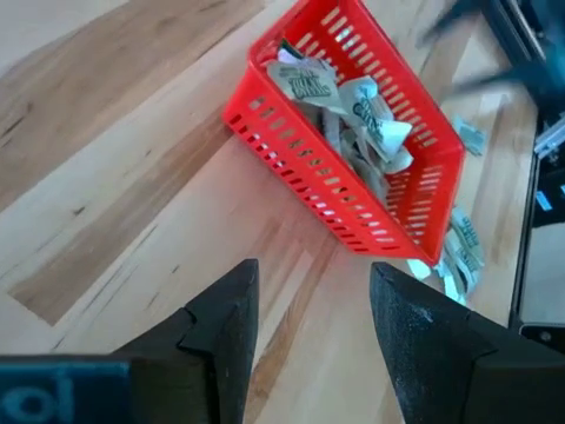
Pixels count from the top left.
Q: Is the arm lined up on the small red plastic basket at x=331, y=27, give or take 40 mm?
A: No.
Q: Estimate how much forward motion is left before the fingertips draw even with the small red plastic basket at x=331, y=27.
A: 18.0 cm.
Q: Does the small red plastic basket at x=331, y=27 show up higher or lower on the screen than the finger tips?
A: Higher.
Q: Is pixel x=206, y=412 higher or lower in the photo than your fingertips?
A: Lower.
